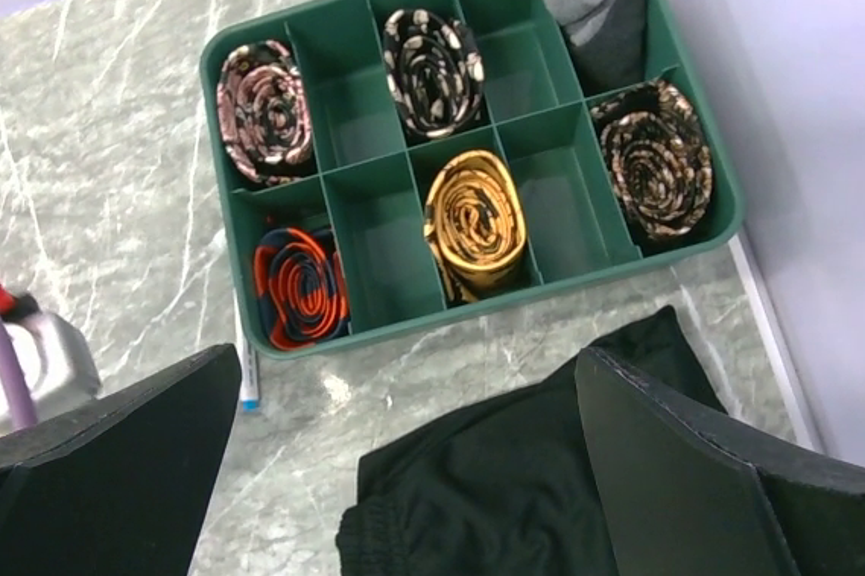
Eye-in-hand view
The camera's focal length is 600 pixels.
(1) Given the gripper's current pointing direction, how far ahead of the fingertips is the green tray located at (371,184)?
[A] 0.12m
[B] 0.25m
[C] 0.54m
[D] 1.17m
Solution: B
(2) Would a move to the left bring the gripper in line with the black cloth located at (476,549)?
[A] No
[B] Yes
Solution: A
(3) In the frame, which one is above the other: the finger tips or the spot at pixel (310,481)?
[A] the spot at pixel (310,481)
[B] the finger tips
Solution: B
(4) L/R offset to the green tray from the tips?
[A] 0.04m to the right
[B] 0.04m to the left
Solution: B
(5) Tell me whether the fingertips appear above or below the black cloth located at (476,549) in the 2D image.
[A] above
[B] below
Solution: A
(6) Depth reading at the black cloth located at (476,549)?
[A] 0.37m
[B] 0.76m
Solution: A
